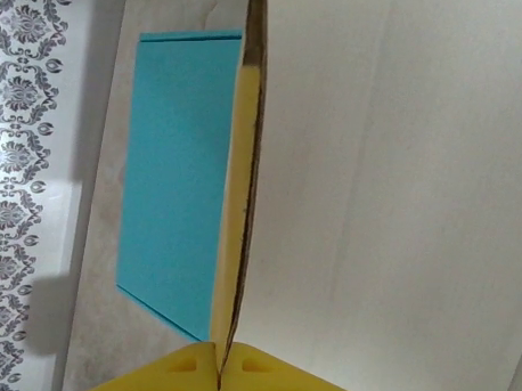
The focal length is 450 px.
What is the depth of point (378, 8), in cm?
22.5
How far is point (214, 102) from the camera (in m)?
0.272
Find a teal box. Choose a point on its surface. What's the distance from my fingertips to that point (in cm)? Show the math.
Where the fingertips would meet: pixel (219, 368), depth: about 9.4 cm
Teal box: pixel (181, 110), depth: about 29.6 cm
Ahead = object depth - fingertip depth = 29.6 - 9.4 = 20.2 cm
Right of the fingertips: about -2.3 cm
Down from the fingertips: about -9.6 cm
Distance = sqrt(ahead^2 + right^2 + down^2) = sqrt(20.2^2 + (-2.3)^2 + (-9.6)^2) = 22.5 cm
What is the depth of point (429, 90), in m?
0.209
